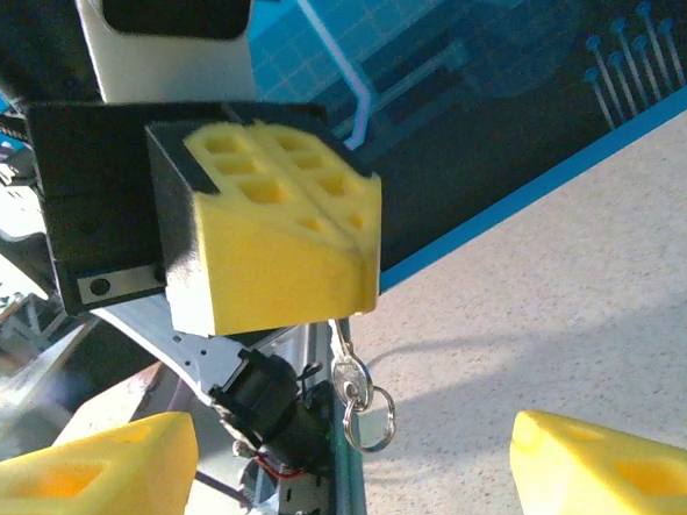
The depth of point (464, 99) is 26.8 inches.
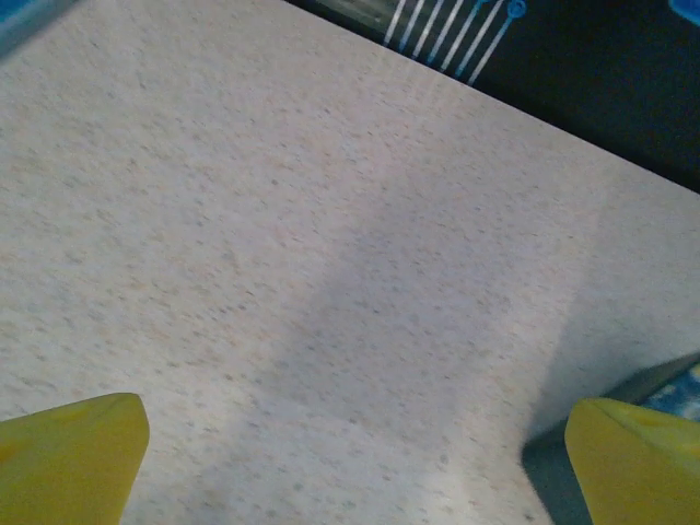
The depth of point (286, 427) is 10.0 inches.
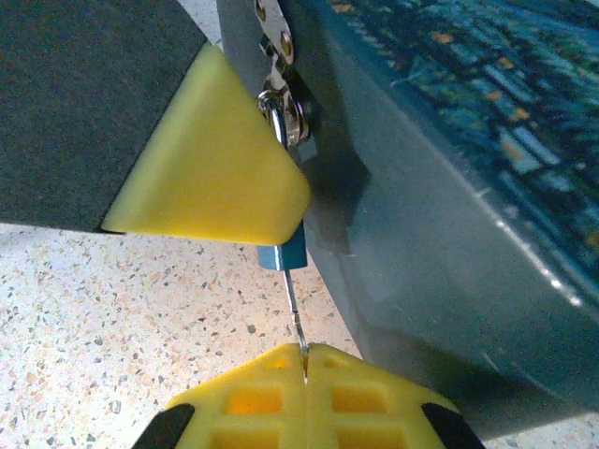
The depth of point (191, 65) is 2.4 inches.
